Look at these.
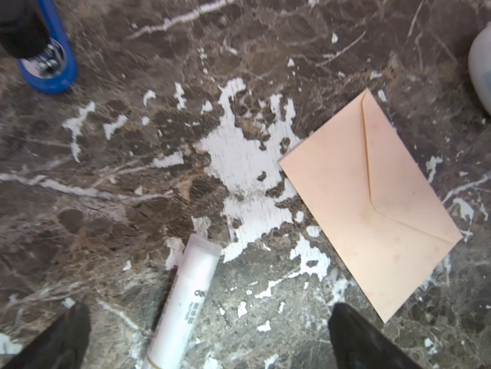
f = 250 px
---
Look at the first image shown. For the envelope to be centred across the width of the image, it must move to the left.
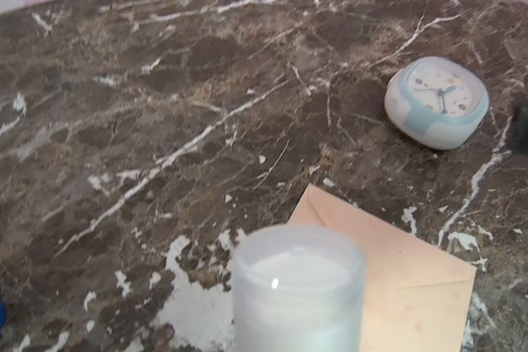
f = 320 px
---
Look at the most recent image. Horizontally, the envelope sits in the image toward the right.
